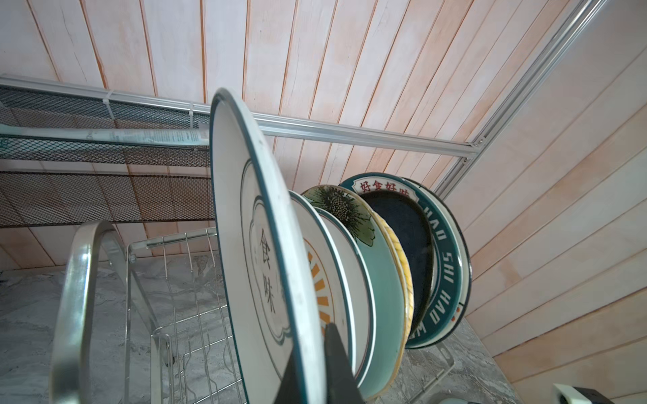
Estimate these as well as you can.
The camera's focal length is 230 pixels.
From the camera's viewpoint, the closer of pixel [65, 206] and pixel [518, 175] is pixel [65, 206].
Pixel [531, 349] appears at a camera distance of 626 mm.
Along the camera's viewing axis, pixel [328, 364] is 72 mm out.
The camera sees pixel [348, 187] at a depth of 300 mm.
The estimated depth of pixel [501, 259] from the camera is 688 mm.
From where the picture was taken, pixel [396, 272] is about 176 mm away.
The 3D distance between pixel [518, 175] and pixel [396, 272] comes to 706 mm.
